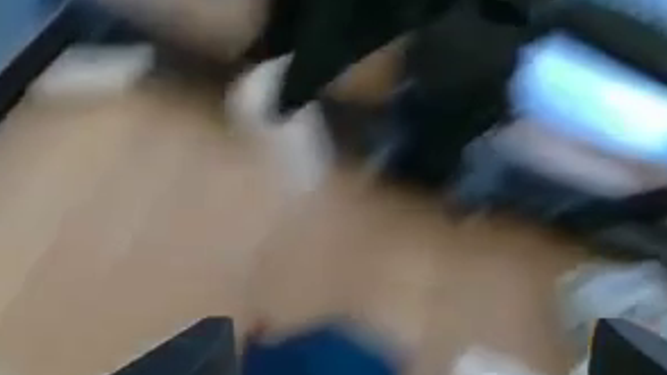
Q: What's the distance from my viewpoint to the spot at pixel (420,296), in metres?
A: about 0.613 metres
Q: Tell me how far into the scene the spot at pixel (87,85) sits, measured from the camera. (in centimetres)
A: about 66.2 centimetres
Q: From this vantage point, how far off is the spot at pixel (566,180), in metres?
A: about 0.734 metres
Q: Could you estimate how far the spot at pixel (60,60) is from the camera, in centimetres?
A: about 66.8 centimetres
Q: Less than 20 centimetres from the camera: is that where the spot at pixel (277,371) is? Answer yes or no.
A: no
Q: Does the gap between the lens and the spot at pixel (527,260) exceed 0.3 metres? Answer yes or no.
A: yes
